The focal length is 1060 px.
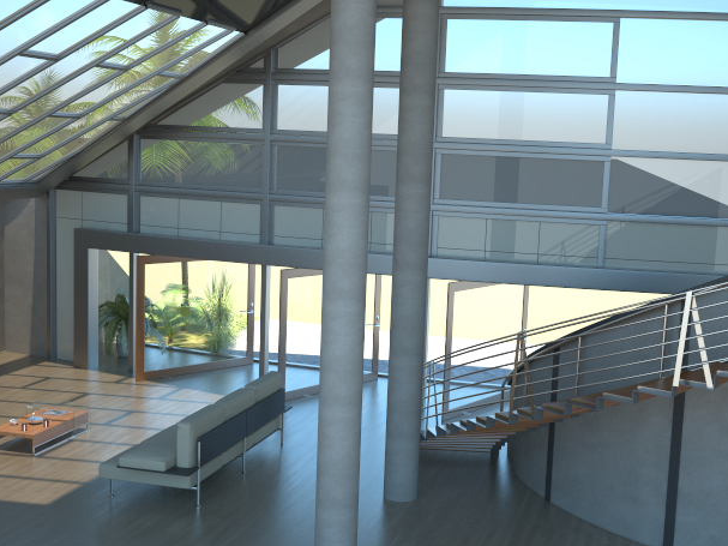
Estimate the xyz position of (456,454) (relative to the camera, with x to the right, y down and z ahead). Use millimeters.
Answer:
(1171, 2293, 13396)

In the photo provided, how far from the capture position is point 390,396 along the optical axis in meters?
11.5

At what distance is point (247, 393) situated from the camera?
12521mm

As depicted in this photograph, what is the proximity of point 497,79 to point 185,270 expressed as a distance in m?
5.92

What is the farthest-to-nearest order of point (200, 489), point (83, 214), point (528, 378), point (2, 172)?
point (83, 214) → point (2, 172) → point (200, 489) → point (528, 378)

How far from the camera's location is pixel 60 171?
55.1ft

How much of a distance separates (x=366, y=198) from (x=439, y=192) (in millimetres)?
6232

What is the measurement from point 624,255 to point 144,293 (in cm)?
732

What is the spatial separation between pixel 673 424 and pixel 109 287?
12465 millimetres

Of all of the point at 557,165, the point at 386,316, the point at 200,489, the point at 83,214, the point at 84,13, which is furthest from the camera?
the point at 386,316

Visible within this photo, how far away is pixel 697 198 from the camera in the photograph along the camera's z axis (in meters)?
14.4

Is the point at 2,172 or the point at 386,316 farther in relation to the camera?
the point at 386,316

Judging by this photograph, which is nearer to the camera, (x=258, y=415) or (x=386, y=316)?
(x=258, y=415)

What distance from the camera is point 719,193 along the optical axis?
1432 centimetres

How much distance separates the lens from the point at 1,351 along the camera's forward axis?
18587 millimetres

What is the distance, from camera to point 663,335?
1005 centimetres

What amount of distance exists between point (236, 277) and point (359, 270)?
907 cm

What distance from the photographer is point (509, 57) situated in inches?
578

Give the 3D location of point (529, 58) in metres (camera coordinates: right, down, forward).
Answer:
(2.28, -2.96, 14.61)

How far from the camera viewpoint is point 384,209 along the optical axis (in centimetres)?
1541

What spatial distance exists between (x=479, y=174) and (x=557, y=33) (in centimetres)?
220

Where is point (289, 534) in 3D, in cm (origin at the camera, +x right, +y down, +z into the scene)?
(-73, 258, 1053)

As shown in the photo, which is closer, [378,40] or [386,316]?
[378,40]
